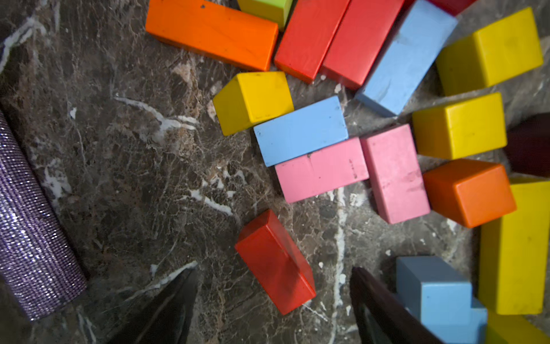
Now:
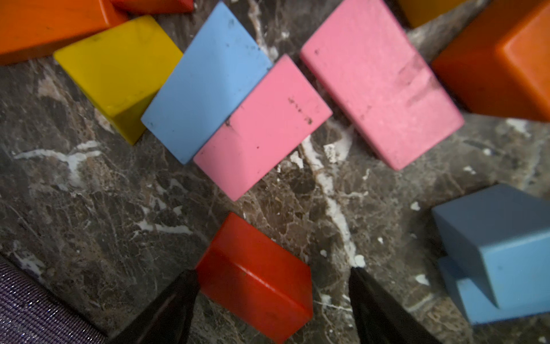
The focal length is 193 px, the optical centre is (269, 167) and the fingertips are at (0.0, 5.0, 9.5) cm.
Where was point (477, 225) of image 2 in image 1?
[421, 271]
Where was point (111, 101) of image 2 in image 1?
[255, 113]
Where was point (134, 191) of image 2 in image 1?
[204, 166]
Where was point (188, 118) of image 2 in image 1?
[285, 141]
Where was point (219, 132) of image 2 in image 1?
[300, 158]
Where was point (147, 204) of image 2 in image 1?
[208, 179]
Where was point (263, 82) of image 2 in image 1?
[340, 144]
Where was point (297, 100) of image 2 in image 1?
[353, 162]
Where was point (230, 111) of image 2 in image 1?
[313, 149]
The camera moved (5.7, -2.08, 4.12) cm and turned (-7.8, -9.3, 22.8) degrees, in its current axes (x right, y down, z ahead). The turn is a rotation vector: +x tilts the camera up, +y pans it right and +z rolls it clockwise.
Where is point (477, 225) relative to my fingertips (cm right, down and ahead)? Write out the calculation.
Same point in image 1: (421, 271)
Lens distortion: small, but non-square pixels can throw off triangulation
Depth ≈ 7.7 cm
Right of the camera = (x - centre x) × depth / focal length = (477 - 269) × 7.7 / 193 = 8.3 cm
Down from the camera = (y - centre y) × depth / focal length = (225 - 167) × 7.7 / 193 = 2.3 cm
Offset = (right, down, depth) - fingertips = (8.3, 2.3, 7.7) - (0.0, 5.0, 9.5) = (8.3, -2.7, -1.8) cm
Between the fingers? no
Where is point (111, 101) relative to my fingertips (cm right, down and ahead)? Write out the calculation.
Same point in image 1: (255, 113)
Lens distortion: small
With the camera's turn undone = (255, 113) rotated by (7.8, 9.3, -22.8) degrees = (260, 89)
Parallax in x = 260 - 111 = 149 px
Pixels from centre = 260 - 269 = -9 px
Depth = (focal length × move right - pixels from centre × move ahead) / parallax = (193 × 5.7 - (-9) × 4.12) / 149 = (1100.1 - (-37.08)) / 149 = 1137.18 / 149 = 7.6 cm
Right of the camera ≈ -6.3 cm
Down from the camera ≈ -2.4 cm
Offset = (right, down, depth) - fingertips = (-6.3, -2.4, 7.6) - (0.0, 5.0, 9.5) = (-6.3, -7.4, -1.9) cm
Between the fingers? no
